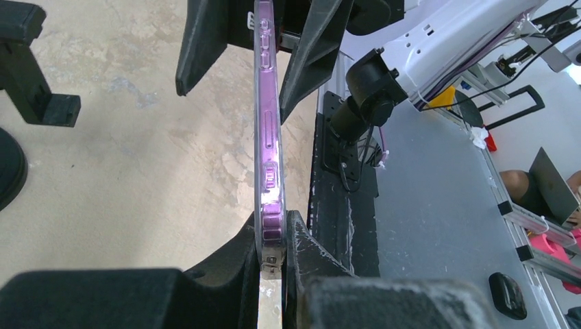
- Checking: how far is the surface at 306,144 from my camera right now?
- 19.0 inches
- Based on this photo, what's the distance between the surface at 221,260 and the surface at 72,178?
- 10.7 inches
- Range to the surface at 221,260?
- 3.4 inches
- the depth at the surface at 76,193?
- 10.8 inches
